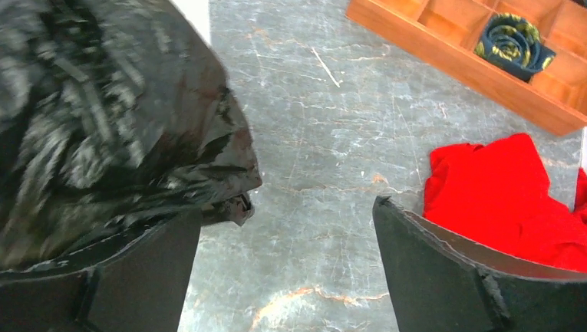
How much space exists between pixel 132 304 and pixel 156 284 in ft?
0.049

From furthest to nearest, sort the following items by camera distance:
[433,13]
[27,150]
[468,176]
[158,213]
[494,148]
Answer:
[433,13] → [494,148] → [468,176] → [158,213] → [27,150]

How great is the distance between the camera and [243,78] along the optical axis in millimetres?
434

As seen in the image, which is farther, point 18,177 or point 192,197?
point 192,197

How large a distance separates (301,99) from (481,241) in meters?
0.267

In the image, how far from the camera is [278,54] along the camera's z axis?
1.476ft

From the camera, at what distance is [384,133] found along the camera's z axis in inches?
17.05

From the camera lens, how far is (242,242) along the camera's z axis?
376 millimetres

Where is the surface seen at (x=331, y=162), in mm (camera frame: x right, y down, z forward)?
(48, -4, 414)

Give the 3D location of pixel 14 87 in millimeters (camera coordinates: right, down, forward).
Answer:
(-73, -21, 85)

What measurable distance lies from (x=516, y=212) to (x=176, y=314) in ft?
1.332

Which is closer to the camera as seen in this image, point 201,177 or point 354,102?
point 201,177

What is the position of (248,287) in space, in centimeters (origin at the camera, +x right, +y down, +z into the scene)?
(-5.0, 13.4, 36.3)

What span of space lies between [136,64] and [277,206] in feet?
0.998

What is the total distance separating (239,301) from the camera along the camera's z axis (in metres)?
0.358

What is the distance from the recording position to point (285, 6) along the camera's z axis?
47.3cm

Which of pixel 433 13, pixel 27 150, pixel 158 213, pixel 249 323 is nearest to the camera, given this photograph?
pixel 27 150

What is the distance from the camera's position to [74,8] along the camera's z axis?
9.8 cm

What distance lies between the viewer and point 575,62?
449 millimetres

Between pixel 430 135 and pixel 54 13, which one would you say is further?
pixel 430 135

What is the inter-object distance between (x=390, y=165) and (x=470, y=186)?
0.094 m

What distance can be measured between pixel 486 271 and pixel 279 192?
1.099 ft

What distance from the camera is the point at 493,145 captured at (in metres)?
0.424
